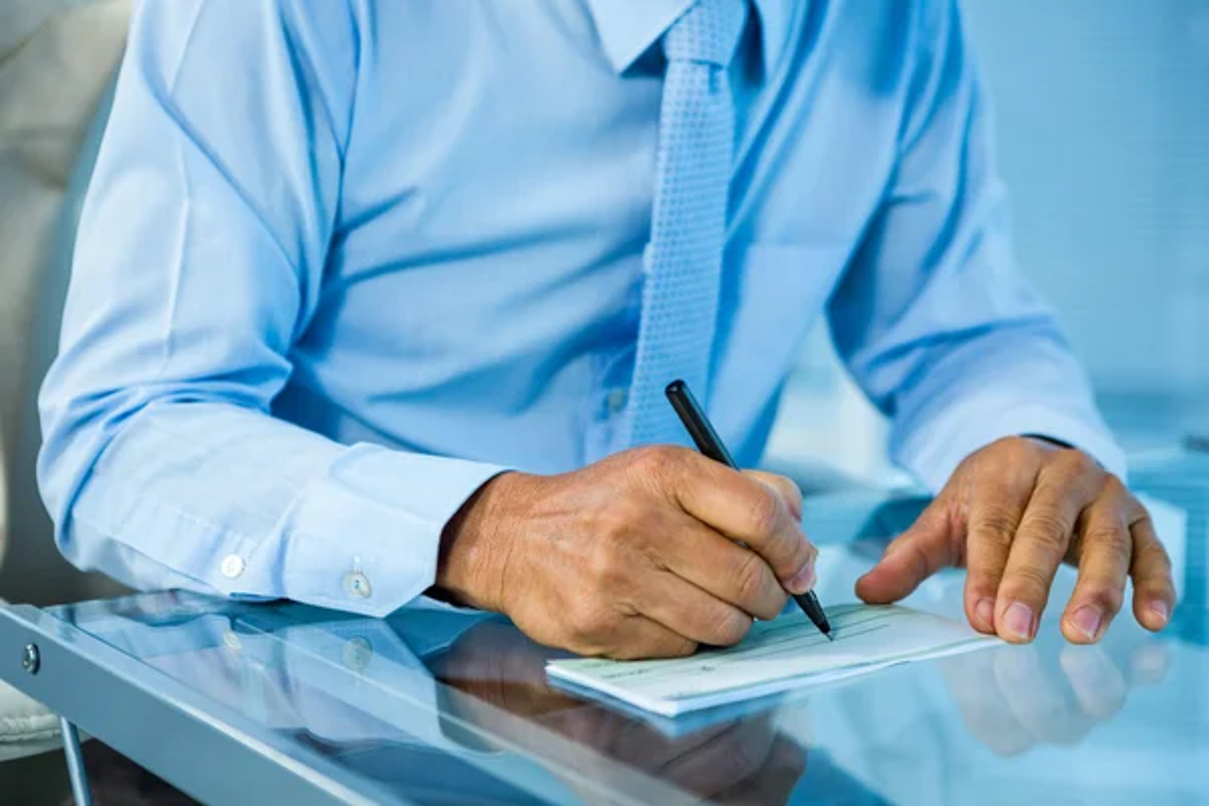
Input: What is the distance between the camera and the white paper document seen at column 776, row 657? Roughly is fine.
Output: About 0.80 meters from the camera.
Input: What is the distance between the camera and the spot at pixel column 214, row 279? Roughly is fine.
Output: About 0.96 meters from the camera.
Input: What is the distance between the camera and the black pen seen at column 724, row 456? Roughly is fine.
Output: About 0.85 meters from the camera.
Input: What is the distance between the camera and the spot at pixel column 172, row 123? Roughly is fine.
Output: About 0.97 meters from the camera.
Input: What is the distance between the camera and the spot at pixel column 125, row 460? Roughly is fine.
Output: About 0.94 meters from the camera.
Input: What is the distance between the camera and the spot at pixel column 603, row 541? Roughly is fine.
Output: About 0.81 meters from the camera.
